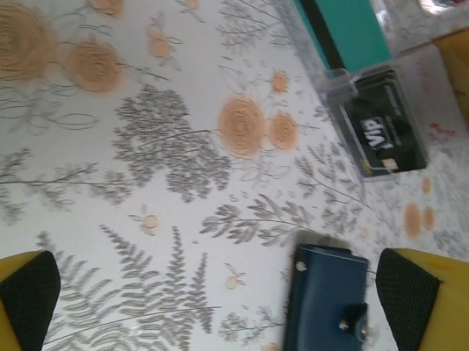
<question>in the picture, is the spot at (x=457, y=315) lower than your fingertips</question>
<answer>yes</answer>
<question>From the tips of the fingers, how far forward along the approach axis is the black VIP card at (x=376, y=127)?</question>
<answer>7.6 inches</answer>
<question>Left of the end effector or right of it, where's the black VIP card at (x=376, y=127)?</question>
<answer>right</answer>
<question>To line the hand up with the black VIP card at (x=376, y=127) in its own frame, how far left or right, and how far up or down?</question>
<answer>right by 5.4 inches, then down by 1.7 inches</answer>
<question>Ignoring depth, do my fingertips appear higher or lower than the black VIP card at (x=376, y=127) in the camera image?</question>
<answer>lower</answer>
